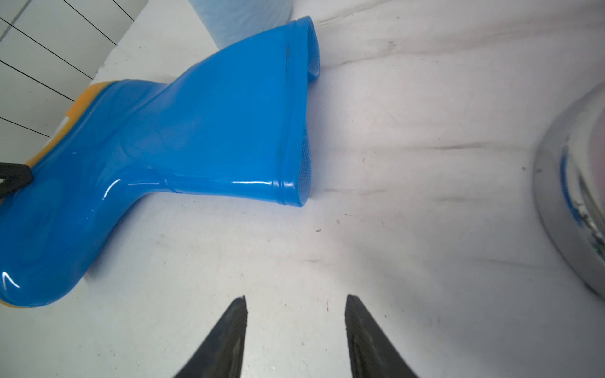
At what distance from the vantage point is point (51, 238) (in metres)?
0.20

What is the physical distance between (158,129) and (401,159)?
219 millimetres

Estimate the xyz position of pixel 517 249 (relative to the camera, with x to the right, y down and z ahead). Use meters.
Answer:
(0.129, 0.033, 0.123)

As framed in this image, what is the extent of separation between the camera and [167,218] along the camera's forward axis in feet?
0.72

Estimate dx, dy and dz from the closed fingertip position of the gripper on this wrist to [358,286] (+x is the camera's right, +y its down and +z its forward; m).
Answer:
(0.038, 0.011, 0.050)

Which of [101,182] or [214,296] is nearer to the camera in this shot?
[214,296]

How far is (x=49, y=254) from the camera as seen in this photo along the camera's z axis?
195 millimetres

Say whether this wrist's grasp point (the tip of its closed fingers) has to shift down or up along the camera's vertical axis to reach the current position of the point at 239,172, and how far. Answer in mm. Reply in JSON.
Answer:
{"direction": "up", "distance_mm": 62}

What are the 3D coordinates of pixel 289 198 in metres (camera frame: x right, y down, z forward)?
(-0.005, 0.007, 0.149)

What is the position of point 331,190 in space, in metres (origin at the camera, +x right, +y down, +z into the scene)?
(0.028, 0.001, 0.171)

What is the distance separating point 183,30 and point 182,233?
308 millimetres

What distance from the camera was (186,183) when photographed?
0.18 metres

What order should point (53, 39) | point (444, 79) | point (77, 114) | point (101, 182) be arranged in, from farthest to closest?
point (53, 39) → point (77, 114) → point (101, 182) → point (444, 79)

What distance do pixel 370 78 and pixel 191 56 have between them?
0.843 ft

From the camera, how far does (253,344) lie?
0.15m

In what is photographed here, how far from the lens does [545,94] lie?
5.60 inches

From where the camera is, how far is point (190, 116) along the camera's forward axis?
19.5 centimetres

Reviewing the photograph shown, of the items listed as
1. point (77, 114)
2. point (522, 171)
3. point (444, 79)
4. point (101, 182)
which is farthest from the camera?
point (77, 114)

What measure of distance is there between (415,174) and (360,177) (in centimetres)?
3.8

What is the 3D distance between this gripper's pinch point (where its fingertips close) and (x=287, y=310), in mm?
69

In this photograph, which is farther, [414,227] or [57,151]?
[57,151]

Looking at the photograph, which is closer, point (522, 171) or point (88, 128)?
point (522, 171)

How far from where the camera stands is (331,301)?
0.482 feet

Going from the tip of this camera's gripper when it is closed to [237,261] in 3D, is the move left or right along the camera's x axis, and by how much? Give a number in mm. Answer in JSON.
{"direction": "left", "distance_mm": 55}

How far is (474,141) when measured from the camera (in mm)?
148

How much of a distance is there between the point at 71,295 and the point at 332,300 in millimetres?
286

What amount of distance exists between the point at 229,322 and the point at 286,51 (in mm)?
186
